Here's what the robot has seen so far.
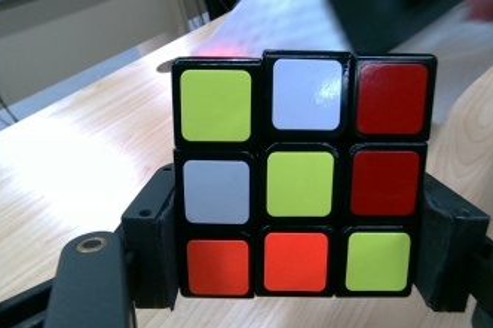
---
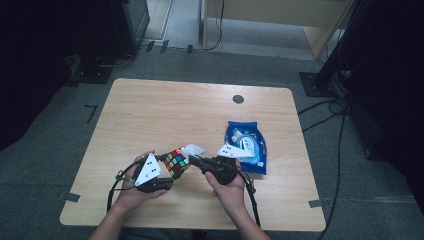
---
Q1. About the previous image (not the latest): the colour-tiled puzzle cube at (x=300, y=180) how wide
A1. About 2.4 in.

